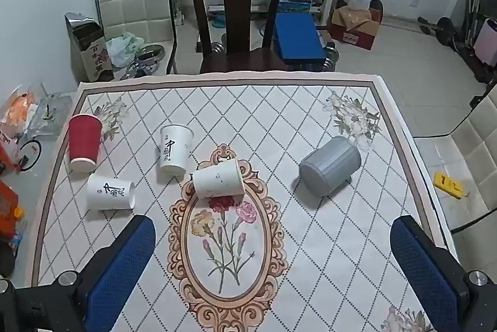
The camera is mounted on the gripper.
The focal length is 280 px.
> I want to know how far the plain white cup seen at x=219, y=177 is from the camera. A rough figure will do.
Around 49cm.
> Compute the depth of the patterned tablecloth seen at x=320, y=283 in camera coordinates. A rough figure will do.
45cm.
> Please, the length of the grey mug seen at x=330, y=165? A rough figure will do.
That's around 13cm.
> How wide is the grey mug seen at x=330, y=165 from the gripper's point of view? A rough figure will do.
About 8cm.
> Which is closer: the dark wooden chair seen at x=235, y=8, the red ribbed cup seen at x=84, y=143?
The red ribbed cup sits closer.
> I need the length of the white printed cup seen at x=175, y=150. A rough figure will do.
About 11cm.
